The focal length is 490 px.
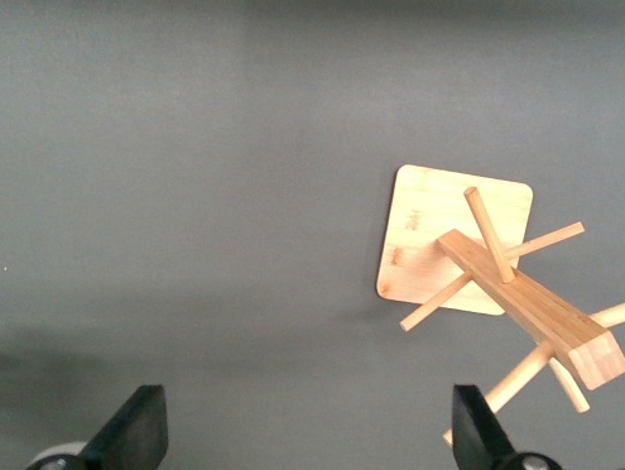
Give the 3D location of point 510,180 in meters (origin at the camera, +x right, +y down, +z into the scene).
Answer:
(0.234, -0.065, 0.566)

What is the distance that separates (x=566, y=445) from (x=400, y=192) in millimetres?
397

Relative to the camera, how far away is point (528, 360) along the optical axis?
27.4cm

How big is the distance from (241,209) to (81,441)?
37.0 cm

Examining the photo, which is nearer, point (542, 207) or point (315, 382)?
point (542, 207)

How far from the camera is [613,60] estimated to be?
0.539m

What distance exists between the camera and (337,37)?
54.7 centimetres

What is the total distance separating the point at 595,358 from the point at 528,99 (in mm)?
391

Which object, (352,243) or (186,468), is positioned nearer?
(352,243)

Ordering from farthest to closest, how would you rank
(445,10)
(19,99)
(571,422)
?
(571,422), (19,99), (445,10)

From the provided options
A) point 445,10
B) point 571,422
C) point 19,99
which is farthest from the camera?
point 571,422

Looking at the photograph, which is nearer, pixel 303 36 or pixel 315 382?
pixel 303 36

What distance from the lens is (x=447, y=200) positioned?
56.1 cm

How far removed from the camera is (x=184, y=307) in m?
0.606

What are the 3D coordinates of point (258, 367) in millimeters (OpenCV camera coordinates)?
(-67, 164, 615)

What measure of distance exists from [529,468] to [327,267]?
490 millimetres

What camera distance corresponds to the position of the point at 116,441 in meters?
0.121

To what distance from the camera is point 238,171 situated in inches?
22.69

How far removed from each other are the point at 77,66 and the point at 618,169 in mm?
641

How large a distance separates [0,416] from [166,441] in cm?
61.6

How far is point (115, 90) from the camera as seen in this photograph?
1.860ft

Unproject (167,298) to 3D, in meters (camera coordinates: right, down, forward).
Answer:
(-0.177, 0.078, 0.605)

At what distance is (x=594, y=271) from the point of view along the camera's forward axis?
580mm
